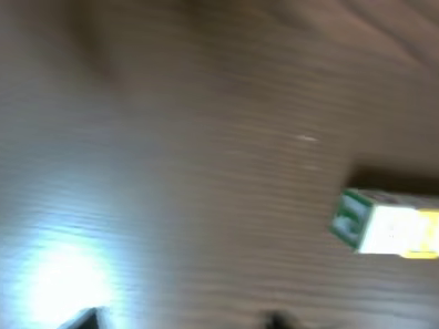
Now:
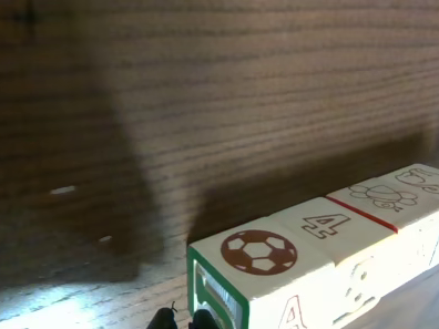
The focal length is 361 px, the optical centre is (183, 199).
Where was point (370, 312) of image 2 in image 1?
[426, 309]
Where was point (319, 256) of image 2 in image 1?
[405, 205]
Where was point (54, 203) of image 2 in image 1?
[297, 142]
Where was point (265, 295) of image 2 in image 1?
[377, 205]
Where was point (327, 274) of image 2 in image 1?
[407, 213]
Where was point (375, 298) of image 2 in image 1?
[431, 250]
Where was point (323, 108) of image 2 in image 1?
[420, 144]
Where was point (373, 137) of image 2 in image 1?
out of view
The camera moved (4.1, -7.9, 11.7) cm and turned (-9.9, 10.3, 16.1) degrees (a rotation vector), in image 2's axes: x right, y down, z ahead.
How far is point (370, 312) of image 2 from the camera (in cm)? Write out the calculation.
Same point in image 1: (426, 309)
Lens distortion: small
Corrected for the turn = (426, 309) rotated by (9.9, -10.3, -16.1) degrees = (348, 183)
Shift in y = 183 − 312 = -129 px
Pixels from centre = 183 − 199 = -16 px
Depth = (focal length × move down − pixels from centre × move ahead) ÷ shift = (361 × (-7.9) − (-16) × 11.7) ÷ (-129) = (-2851.9 − (-187.2)) ÷ (-129) = -2664.7 ÷ (-129) = 20.7 cm
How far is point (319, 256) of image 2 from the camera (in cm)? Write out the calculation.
Same point in image 1: (405, 205)
Lens distortion: small
Corrected for the turn = (405, 205) rotated by (9.9, -10.3, -16.1) degrees = (314, 95)
Shift in y = 95 − 256 = -161 px
Pixels from centre = 95 − 199 = -104 px
Depth = (focal length × move down − pixels from centre × move ahead) ÷ shift = (361 × (-7.9) − (-104) × 11.7) ÷ (-161) = (-2851.9 − (-1216.8)) ÷ (-161) = -1635.1 ÷ (-161) = 10.2 cm
